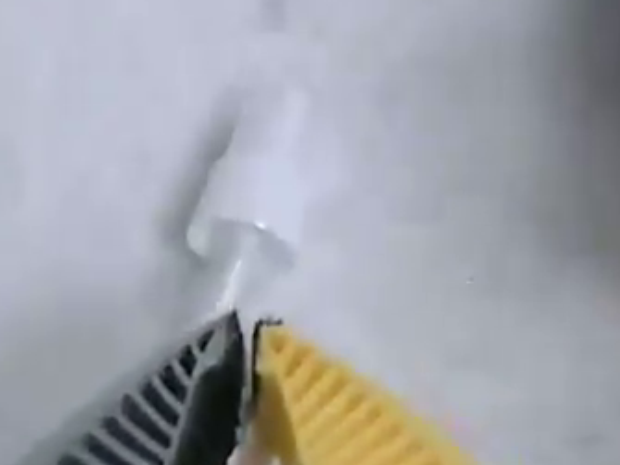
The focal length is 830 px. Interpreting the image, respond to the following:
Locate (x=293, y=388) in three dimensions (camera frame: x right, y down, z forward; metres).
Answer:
(-0.002, 0.021, 0.116)

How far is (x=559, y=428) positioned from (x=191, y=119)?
0.103 metres

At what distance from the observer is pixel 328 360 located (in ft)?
0.403

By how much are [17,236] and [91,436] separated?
0.090m

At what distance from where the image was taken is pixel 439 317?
17.2 centimetres

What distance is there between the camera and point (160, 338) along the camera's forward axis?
0.170 meters

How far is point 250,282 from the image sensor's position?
17.2 centimetres

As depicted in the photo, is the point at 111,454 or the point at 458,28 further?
the point at 458,28

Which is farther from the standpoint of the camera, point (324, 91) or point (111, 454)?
point (324, 91)

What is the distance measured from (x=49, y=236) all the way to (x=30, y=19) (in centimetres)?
6.1

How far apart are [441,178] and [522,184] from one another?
18 millimetres

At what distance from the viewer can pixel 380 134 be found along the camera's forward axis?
191 millimetres

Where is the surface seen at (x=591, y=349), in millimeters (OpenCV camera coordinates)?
(56, 23, 169)

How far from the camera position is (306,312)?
17.3 cm

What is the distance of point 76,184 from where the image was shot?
0.610 feet

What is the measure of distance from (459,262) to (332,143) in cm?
4.0

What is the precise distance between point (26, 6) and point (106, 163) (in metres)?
0.052

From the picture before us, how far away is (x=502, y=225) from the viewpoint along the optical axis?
181 mm

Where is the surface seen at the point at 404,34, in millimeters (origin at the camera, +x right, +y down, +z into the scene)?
(23, -49, 204)

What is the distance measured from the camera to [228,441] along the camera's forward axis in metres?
0.116

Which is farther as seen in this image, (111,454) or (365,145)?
(365,145)
